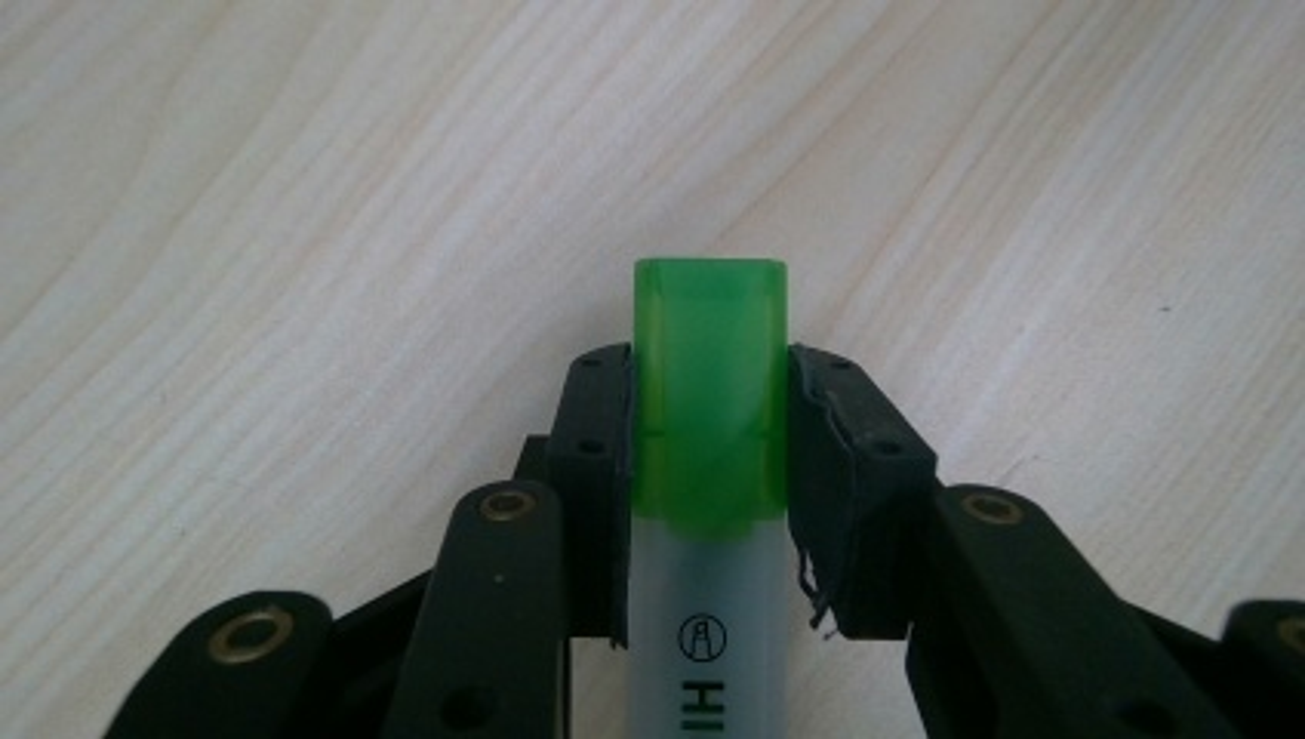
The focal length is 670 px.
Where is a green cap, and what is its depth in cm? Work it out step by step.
Position in the image: (709, 300)
Endpoints: (708, 537), (712, 260)
Span in pixels = √((712 − 708)² + (537 − 260)²) = 277 px
Actual span ≈ 3.8 cm
Distance from the camera = focal length × actual span ÷ span in pixels = 670 × 3.8 ÷ 277 = 9.2 cm
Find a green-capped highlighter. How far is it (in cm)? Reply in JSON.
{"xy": [709, 537], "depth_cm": 9.2}
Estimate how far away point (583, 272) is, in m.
0.136
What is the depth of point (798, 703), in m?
0.120
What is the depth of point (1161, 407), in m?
0.128
